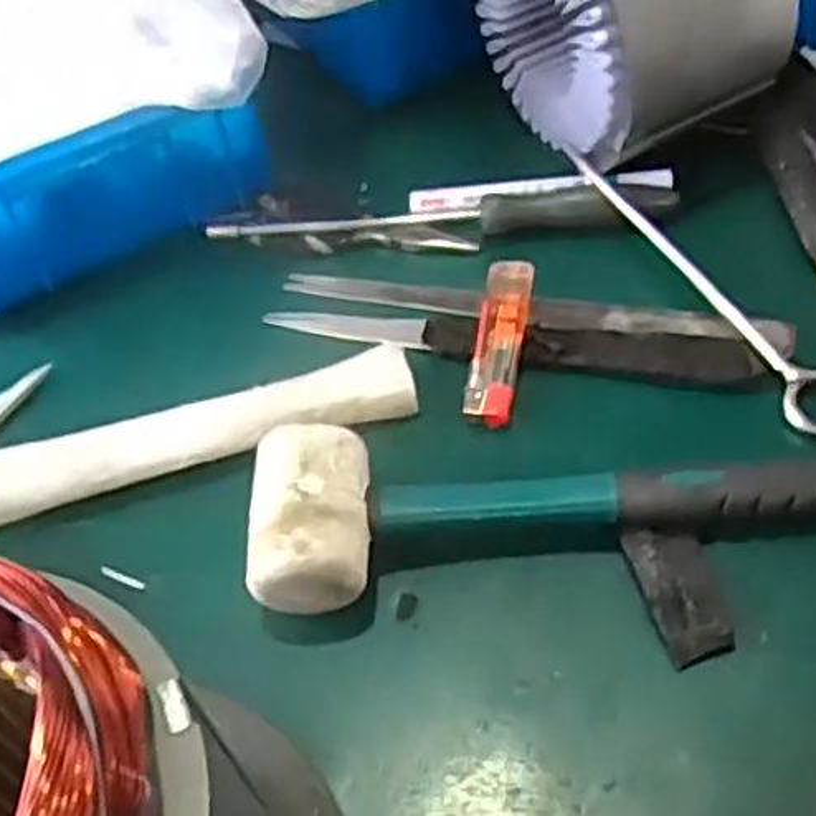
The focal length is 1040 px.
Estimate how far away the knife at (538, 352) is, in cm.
50.7
